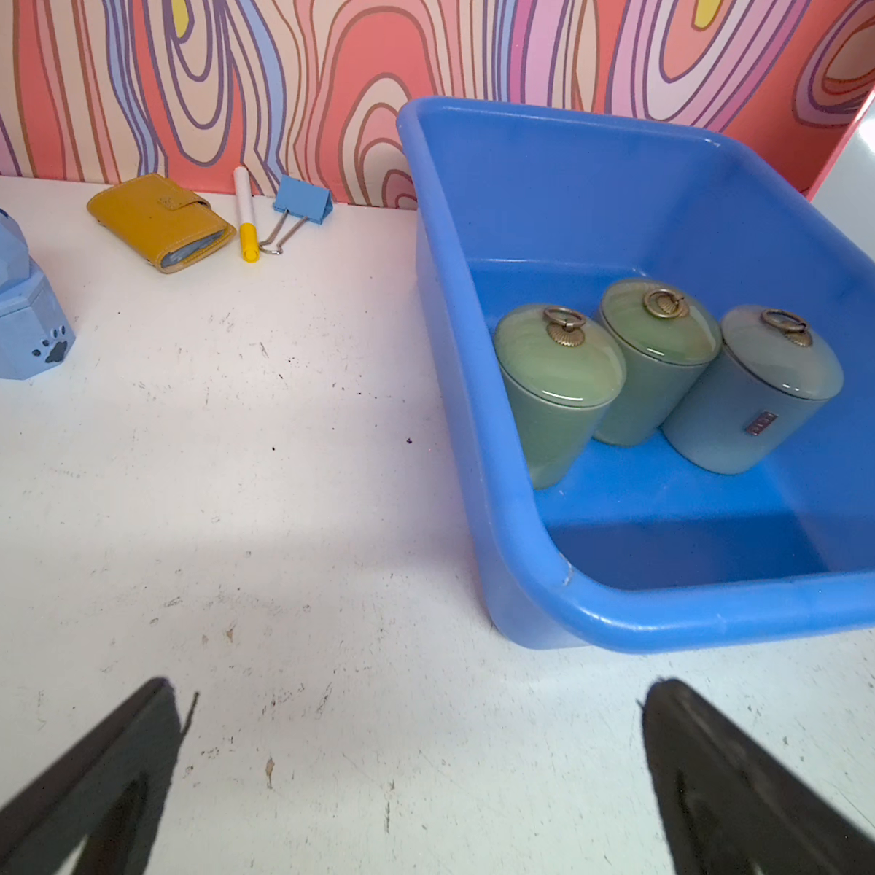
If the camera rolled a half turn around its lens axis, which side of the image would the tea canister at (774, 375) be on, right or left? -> Left
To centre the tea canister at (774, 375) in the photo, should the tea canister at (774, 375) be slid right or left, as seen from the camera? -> Left
